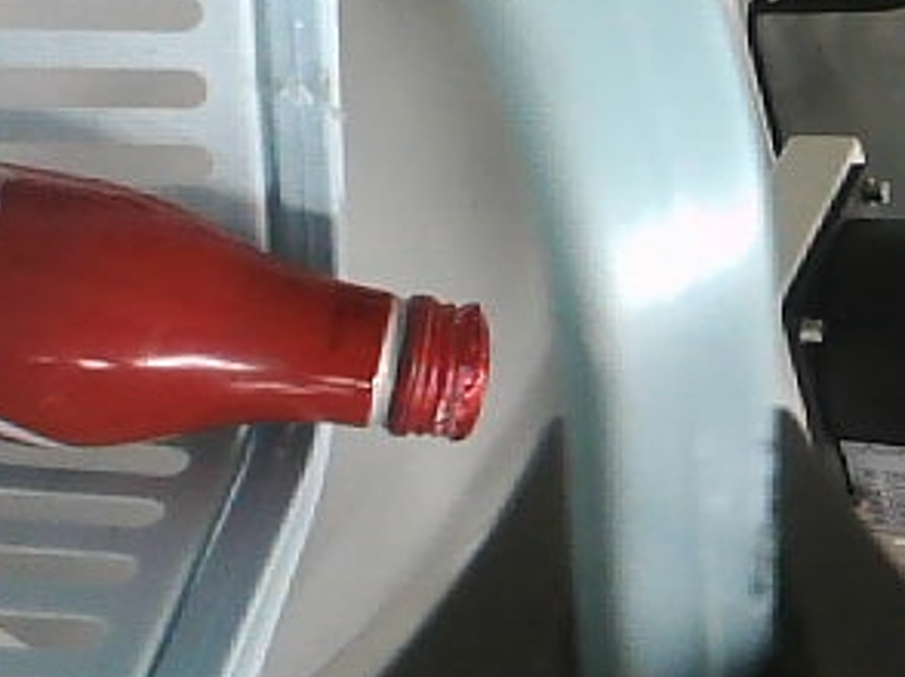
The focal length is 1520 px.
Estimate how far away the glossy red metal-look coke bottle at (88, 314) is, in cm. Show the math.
Actual size ≈ 4.7 cm
Opposite edges: (69, 443), (109, 185)
Size in the image = √((109 - 69)² + (443 - 185)²) = 261 px
Distance from the camera = focal length · actual size / size in the image = 1520 · 4.7 / 261 = 27.4 cm
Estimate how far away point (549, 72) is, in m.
0.077
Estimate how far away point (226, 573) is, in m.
0.278
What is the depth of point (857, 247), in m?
0.434
